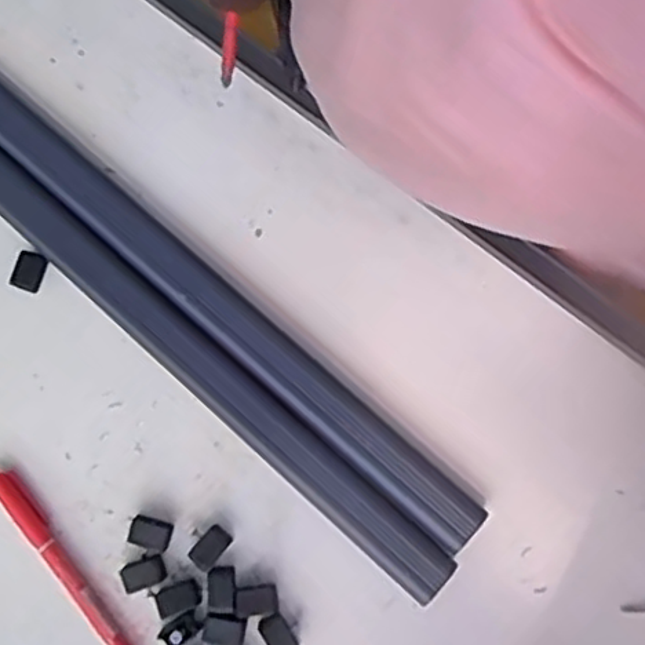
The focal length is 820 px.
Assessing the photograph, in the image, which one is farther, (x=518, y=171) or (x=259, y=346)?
(x=259, y=346)

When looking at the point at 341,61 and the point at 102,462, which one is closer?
the point at 341,61

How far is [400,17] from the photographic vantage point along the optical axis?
12.60 inches

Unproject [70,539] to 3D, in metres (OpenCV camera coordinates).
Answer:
(-0.137, 0.117, 0.451)

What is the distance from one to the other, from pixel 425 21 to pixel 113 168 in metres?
0.24

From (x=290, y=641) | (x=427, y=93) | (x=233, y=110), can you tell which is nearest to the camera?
(x=427, y=93)

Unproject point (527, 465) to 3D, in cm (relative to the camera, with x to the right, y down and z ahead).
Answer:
(11.1, 7.7, 46.4)

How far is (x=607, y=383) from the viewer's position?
1.539 feet

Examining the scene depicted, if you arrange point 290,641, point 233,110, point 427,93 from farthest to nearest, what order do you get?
point 233,110 > point 290,641 > point 427,93

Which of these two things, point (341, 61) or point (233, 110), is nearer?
point (341, 61)

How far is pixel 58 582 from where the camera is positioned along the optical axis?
1.458ft

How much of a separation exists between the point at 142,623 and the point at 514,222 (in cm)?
28.6

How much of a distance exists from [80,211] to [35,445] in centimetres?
13.8

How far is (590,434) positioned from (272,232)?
211mm

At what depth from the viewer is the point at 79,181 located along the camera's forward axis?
0.48 m

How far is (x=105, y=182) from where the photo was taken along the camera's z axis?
19.18 inches

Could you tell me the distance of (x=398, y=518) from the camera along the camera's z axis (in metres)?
0.46

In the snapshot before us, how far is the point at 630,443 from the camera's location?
0.47 meters

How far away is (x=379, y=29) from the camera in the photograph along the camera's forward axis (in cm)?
33.2

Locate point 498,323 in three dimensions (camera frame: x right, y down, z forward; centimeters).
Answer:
(9.8, -0.1, 47.3)

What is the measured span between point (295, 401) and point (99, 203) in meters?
0.17

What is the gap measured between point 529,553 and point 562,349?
4.38 inches

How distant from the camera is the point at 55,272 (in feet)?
1.55
